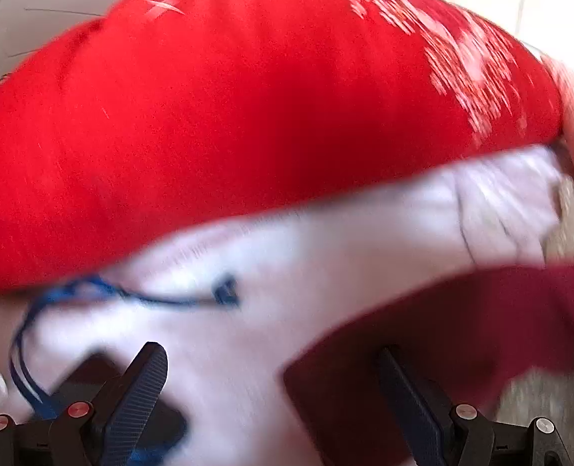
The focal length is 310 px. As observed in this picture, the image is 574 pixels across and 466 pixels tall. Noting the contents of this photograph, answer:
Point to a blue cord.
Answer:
(156,297)

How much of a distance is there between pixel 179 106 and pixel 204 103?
0.40 inches

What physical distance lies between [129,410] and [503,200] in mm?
329

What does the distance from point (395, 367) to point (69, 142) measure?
15.2cm

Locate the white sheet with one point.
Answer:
(251, 345)

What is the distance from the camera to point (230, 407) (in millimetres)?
129

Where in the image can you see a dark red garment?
(501,325)

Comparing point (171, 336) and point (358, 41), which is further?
point (171, 336)

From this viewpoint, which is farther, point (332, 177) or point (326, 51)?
point (332, 177)

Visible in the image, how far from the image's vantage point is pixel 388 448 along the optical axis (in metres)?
0.10

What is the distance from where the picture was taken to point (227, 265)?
0.19 meters

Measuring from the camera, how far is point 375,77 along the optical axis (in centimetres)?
14.0

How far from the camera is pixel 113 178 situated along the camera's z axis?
114 millimetres

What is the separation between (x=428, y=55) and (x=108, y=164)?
18.7 centimetres

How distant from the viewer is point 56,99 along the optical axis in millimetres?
94

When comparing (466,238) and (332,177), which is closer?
(332,177)

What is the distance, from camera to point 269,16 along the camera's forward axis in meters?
0.12

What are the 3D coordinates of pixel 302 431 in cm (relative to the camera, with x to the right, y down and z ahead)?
(0.8, 9.2, 12.2)

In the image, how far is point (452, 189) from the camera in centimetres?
25.7

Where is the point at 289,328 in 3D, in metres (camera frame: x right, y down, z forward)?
(0.002, 0.051, 0.160)
